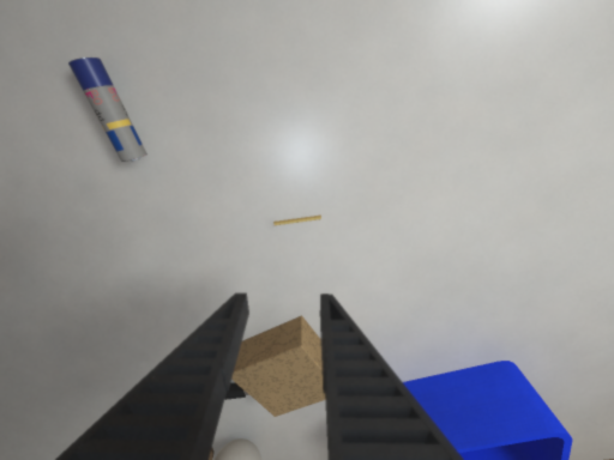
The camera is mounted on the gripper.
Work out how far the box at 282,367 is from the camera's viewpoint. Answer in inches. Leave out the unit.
8.2

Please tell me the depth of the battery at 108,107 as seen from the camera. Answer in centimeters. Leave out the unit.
13.9

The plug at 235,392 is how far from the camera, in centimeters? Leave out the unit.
25.9

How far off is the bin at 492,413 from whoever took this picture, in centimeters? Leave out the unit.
22.4

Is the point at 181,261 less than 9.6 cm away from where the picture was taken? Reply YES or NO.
NO

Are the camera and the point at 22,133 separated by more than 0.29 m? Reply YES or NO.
NO

